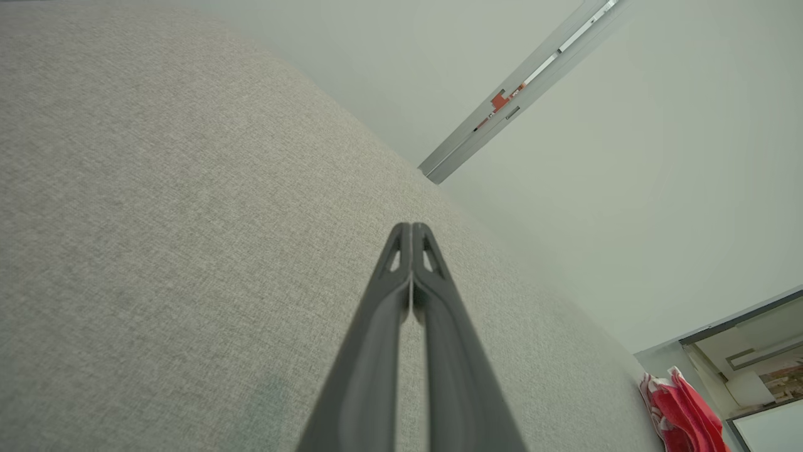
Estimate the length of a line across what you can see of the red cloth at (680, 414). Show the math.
Actual span ≈ 8.0 cm
Edges: (653, 425), (707, 405)
Span in pixels = √((707 − 653)² + (425 − 405)²) = 58 px
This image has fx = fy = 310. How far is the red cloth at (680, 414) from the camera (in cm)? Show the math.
Depth = focal length × actual span / span in pixels = 310 × 8.0 / 58 = 42.8 cm
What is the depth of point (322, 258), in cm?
22.1
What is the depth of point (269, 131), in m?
0.27
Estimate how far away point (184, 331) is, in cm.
14.4
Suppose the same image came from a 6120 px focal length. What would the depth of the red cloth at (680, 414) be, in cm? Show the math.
Depth = focal length × actual span / span in pixels = 6120 × 8.0 / 58 = 844.1 cm
